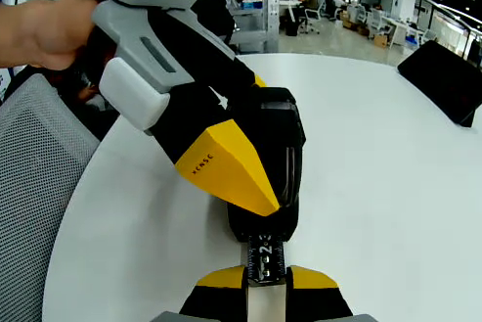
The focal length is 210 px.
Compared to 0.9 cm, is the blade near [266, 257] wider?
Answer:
yep
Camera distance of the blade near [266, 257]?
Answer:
11.5 cm
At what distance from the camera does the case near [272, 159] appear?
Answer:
11.5 cm
